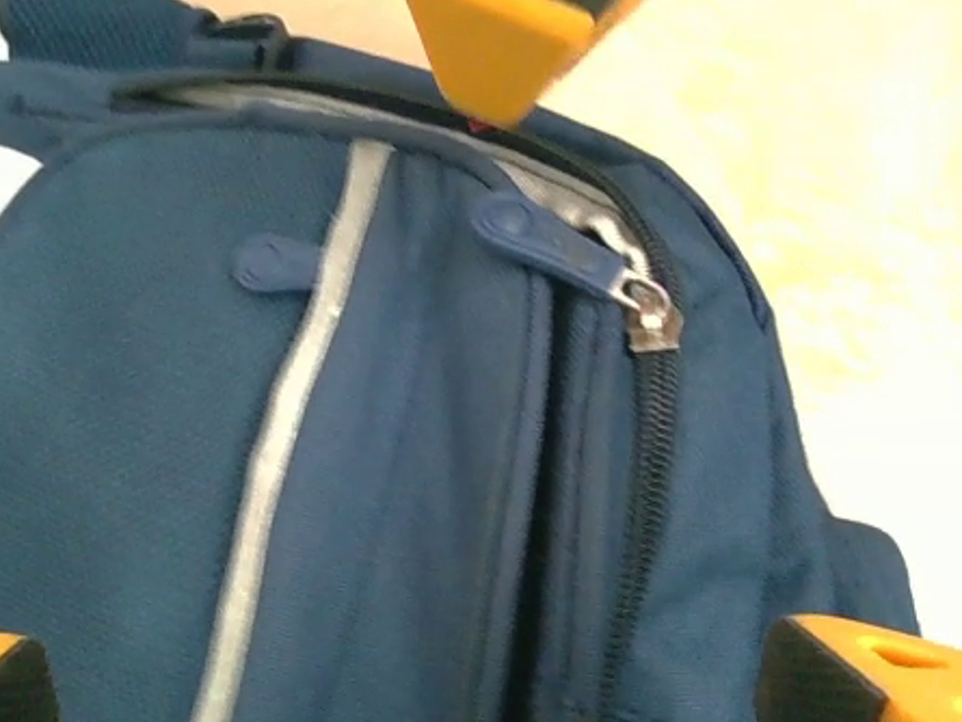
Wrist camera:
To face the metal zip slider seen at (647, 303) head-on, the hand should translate 4.7 centimeters to the right and 1.2 centimeters up.
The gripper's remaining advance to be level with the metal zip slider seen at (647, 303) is 7.6 centimeters.
